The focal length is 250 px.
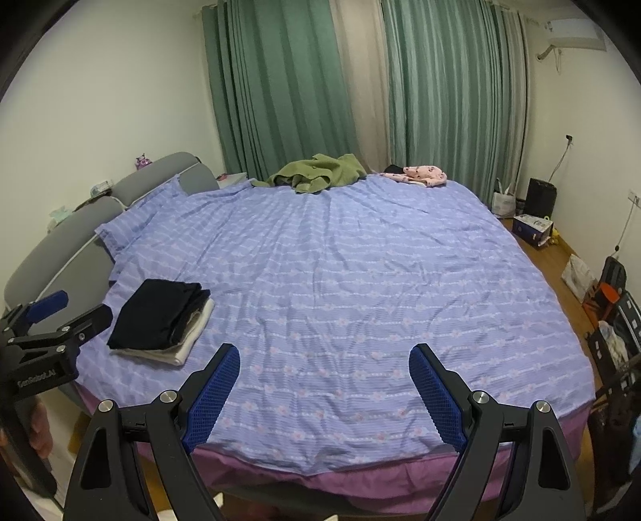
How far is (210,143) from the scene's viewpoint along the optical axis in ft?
7.116

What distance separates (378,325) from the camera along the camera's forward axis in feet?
2.050

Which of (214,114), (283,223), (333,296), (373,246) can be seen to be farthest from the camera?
(214,114)

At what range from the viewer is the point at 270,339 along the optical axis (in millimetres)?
627

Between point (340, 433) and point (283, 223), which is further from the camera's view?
point (283, 223)

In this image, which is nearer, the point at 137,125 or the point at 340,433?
the point at 340,433

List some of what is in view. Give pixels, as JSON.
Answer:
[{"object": "chair", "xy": [605, 297]}]

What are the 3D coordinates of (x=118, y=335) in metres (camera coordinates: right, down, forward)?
(-0.620, 0.179, 0.535)

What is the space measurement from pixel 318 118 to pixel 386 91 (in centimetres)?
70.8

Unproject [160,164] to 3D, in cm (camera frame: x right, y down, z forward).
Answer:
(-114.2, -77.5, 132.0)

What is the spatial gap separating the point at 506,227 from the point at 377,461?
8.285 ft

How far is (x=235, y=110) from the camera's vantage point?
198.4cm

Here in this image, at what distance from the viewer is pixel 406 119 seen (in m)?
1.911

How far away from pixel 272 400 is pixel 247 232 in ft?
2.658

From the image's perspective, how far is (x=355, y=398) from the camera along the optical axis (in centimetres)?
48.1

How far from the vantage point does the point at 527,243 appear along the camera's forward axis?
173.2cm

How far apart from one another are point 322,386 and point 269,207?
1.055 m

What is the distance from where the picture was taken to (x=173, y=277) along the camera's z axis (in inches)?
33.71
